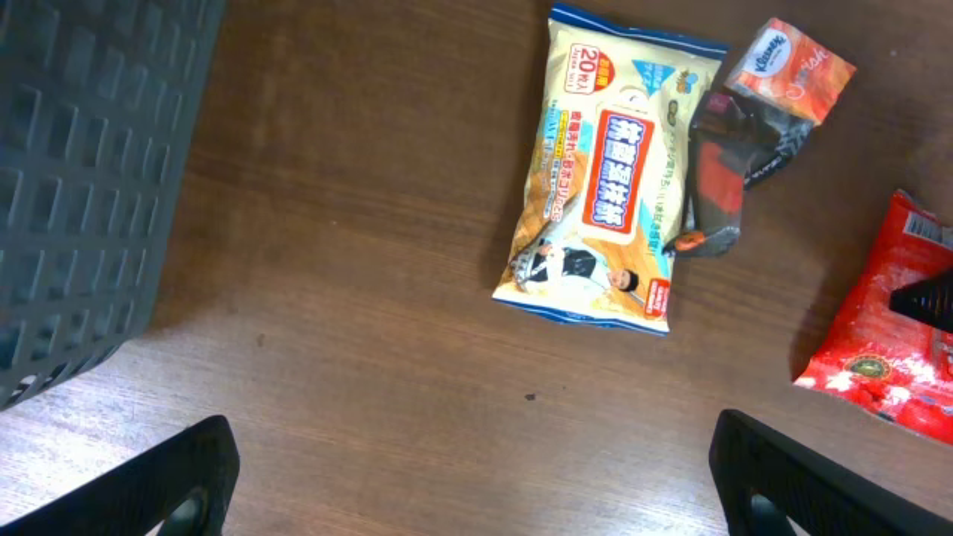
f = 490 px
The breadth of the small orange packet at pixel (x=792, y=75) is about 3 in.
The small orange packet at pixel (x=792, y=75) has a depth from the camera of 14 in.
